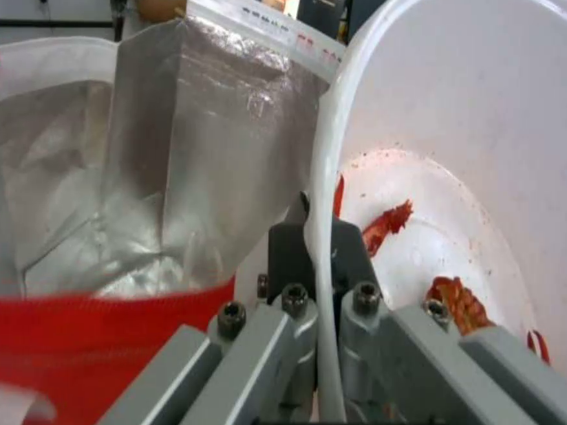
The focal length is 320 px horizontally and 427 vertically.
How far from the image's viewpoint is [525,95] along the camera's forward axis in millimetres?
195

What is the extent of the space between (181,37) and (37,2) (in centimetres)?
296.4

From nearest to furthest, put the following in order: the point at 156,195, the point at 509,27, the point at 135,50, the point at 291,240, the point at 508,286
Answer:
the point at 291,240 < the point at 509,27 < the point at 508,286 < the point at 135,50 < the point at 156,195

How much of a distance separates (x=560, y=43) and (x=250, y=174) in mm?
282

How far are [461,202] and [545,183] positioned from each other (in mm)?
49

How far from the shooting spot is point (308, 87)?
342 millimetres

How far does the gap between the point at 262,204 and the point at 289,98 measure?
0.313 feet

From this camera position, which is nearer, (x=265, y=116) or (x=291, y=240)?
(x=291, y=240)

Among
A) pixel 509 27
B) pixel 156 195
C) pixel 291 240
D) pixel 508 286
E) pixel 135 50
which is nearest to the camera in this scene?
pixel 291 240

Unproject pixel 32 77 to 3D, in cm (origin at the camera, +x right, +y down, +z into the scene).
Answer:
(-19.1, -7.7, 23.6)

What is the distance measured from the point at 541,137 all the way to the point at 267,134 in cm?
24.9

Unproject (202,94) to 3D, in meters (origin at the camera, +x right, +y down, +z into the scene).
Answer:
(-0.096, -0.104, 0.372)

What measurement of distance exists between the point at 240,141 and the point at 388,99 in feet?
0.708

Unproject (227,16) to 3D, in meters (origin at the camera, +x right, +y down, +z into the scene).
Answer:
(-0.060, -0.159, 0.341)

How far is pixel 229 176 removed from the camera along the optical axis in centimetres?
38.7

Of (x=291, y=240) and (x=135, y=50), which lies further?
(x=135, y=50)

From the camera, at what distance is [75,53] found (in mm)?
261

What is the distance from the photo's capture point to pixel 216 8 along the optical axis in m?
0.340

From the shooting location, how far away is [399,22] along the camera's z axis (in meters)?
0.159

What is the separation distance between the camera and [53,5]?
8.298ft

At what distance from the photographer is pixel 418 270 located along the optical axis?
206 mm

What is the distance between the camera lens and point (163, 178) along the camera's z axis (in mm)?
391

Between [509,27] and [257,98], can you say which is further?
[257,98]
